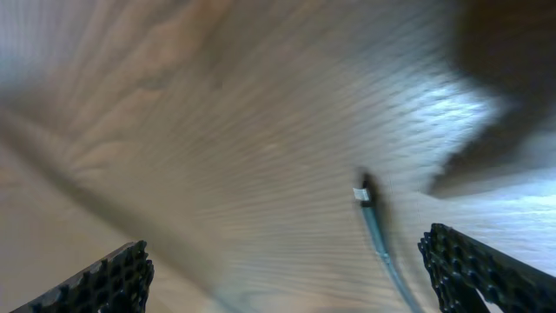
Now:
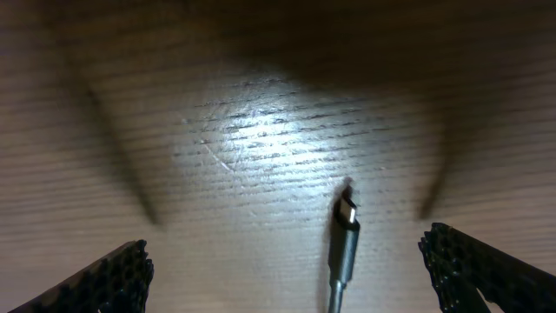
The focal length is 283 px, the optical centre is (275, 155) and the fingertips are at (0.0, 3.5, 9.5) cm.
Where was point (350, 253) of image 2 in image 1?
[377, 228]
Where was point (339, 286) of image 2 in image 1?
[378, 256]
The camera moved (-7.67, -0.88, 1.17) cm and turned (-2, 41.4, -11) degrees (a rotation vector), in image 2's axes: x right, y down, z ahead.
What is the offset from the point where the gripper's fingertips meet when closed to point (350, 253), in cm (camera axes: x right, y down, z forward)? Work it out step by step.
Match in image 1: (377, 228)
Lens distortion: small
Corrected for the turn = (377, 228) rotated by (2, -41.4, 11) degrees = (149, 217)
Disparity in x = 149 - 350 = -201 px
Pixels from centre = 149 - 275 = -126 px
Depth = (focal length × move right - pixels from centre × move ahead) / disparity = (283 × (-7.67) - (-126) × 1.17) / (-201) = (-2170.61 - (-147.42)) / (-201) = -2023.19 / (-201) = 10.1 cm
Right of the camera = (x - centre x) × depth / focal length = (350 - 275) × 10.1 / 283 = 2.7 cm
Down from the camera = (y - centre y) × depth / focal length = (253 - 155) × 10.1 / 283 = 3.5 cm
Offset = (right, down, depth) - fingertips = (2.7, 3.5, 10.1) - (0.0, 3.5, 9.5) = (2.7, 0.0, 0.6) cm
Between the fingers? maybe
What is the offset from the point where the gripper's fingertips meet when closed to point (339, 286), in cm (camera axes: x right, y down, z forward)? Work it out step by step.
Match in image 1: (378, 256)
Lens distortion: small
Corrected for the turn = (378, 256) rotated by (2, -41.4, 11) degrees = (144, 245)
Disparity in x = 144 - 339 = -195 px
Pixels from centre = 144 - 275 = -131 px
Depth = (focal length × move right - pixels from centre × move ahead) / disparity = (283 × (-7.67) - (-131) × 1.17) / (-195) = (-2170.61 - (-153.27)) / (-195) = -2017.34 / (-195) = 10.3 cm
Right of the camera = (x - centre x) × depth / focal length = (339 - 275) × 10.3 / 283 = 2.3 cm
Down from the camera = (y - centre y) × depth / focal length = (286 - 155) × 10.3 / 283 = 4.8 cm
Offset = (right, down, depth) - fingertips = (2.3, 4.8, 10.3) - (0.0, 3.5, 9.5) = (2.3, 1.3, 0.8) cm
Between the fingers? maybe
